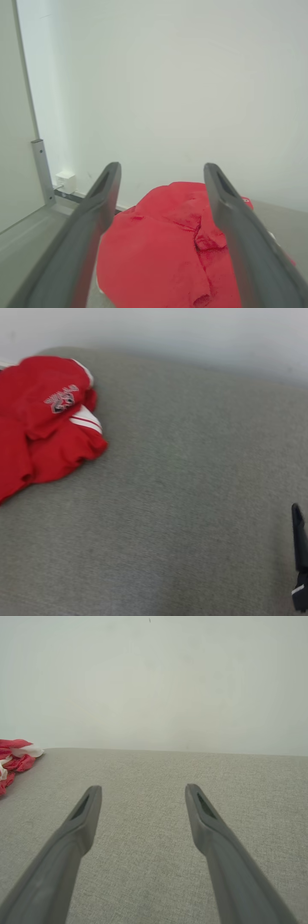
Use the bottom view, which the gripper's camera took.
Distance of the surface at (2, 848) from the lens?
approximately 10 inches
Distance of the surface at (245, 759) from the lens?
approximately 14 inches
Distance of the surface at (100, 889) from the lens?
approximately 7 inches
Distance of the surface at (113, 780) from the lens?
approximately 13 inches
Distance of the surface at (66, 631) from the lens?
approximately 23 inches
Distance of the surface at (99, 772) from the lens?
approximately 15 inches
